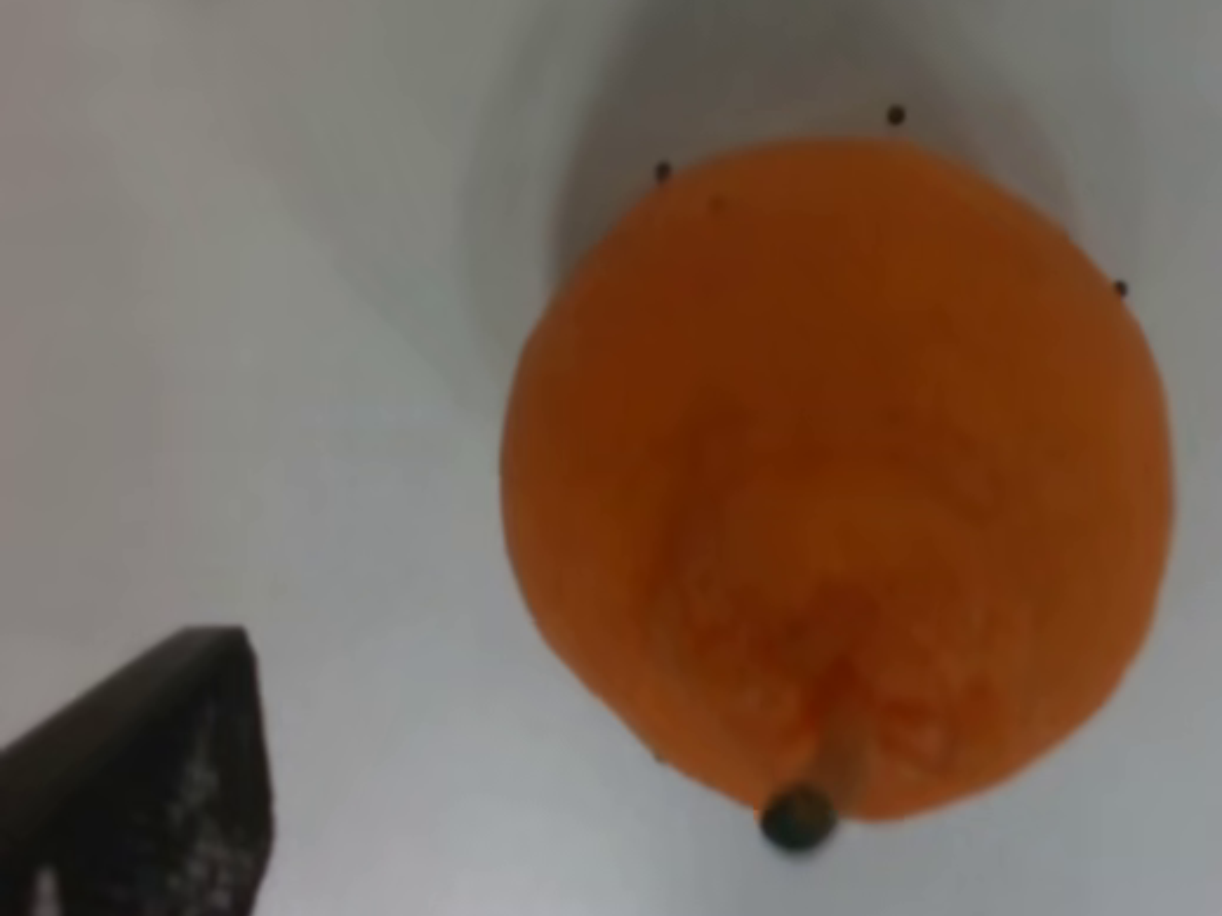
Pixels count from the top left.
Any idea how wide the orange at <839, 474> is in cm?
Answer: Approximately 7.9 cm.
